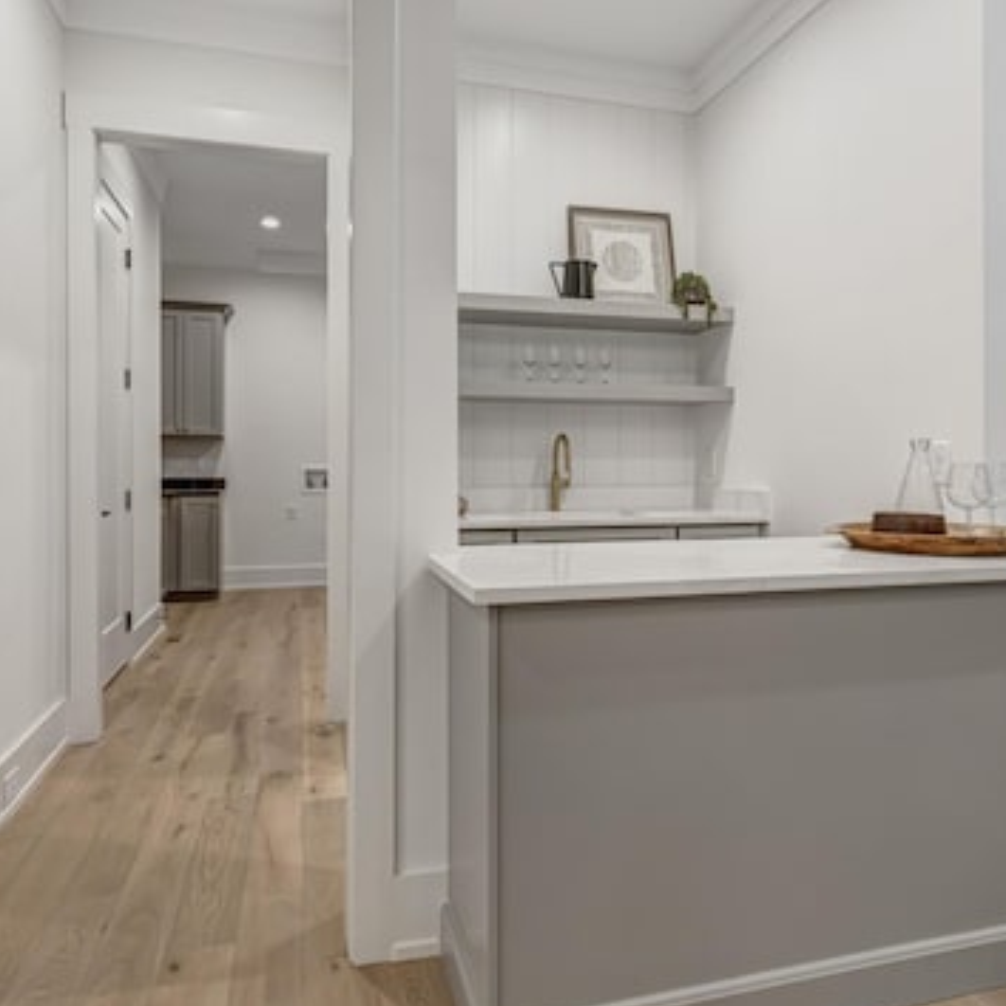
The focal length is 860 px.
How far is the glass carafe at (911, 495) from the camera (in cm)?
218.9
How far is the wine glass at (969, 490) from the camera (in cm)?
205.3
